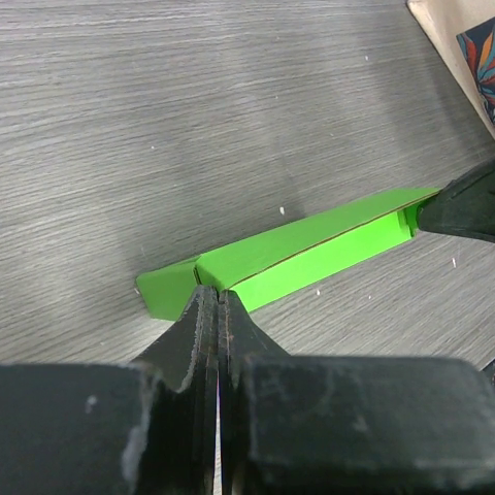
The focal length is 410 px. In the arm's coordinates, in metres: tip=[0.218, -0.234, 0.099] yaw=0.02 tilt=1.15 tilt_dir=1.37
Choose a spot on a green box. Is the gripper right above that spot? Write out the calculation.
Green box: at (276, 262)
Where the gripper would land: (161, 310)
Error right in the image ≈ 0.018 m
Error up in the image ≈ 0.014 m
Image right, in the arm's axes = (cos(yaw), sin(yaw)) = (cos(0.02), sin(0.02)) = (1.000, 0.020)
Image up, in the arm's axes = (-sin(yaw), cos(yaw)) = (-0.020, 1.000)
Move = error right × image right + error up × image up = 0.018 × (1.000, 0.020) + 0.014 × (-0.020, 1.000) = (0.018, 0.014) m
Goal = tip + move = (0.218, -0.234) + (0.018, 0.014) = (0.236, -0.220) m
Distance to move = √(0.018² + 0.014²) = 0.023 m
Lined up (within 0.02 m)? 0.023 ≥ 0.02, so no
